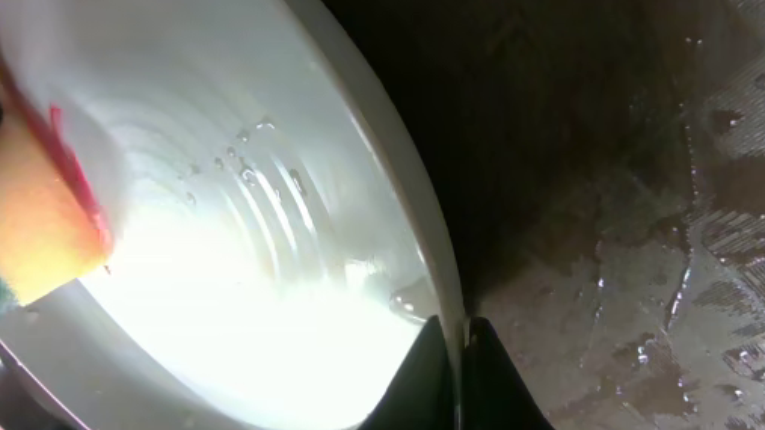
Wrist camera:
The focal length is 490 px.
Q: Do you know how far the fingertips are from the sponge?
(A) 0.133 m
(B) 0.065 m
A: A
